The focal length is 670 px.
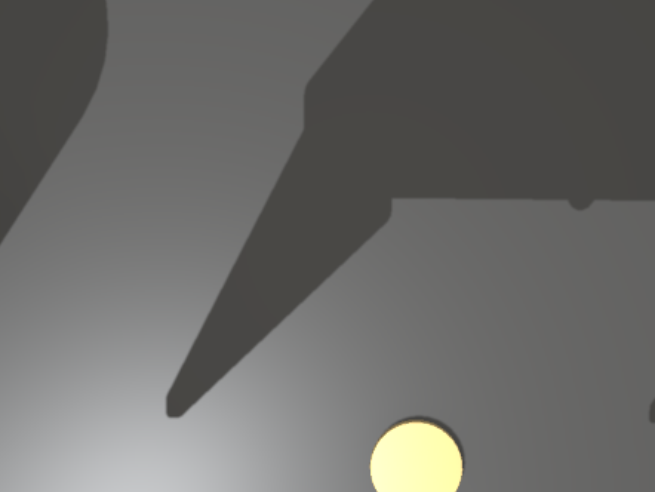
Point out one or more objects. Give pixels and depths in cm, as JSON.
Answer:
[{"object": "coin", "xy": [415, 467], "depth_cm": 14.9}]

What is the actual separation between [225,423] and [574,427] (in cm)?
7.9

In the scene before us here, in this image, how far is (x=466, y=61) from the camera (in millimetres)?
149

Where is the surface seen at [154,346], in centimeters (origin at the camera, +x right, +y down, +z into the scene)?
(-3.9, 2.3, 15.5)

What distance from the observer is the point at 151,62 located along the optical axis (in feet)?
0.505

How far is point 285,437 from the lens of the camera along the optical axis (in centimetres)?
15.3

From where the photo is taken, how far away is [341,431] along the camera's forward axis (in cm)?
15.2

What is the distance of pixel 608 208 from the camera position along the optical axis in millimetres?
148

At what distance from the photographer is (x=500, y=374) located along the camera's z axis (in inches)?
5.90

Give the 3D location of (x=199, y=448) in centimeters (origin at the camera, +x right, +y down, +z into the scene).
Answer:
(-2.9, 4.6, 15.4)

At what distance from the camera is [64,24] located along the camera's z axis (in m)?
0.155

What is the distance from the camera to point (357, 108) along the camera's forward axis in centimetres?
15.1
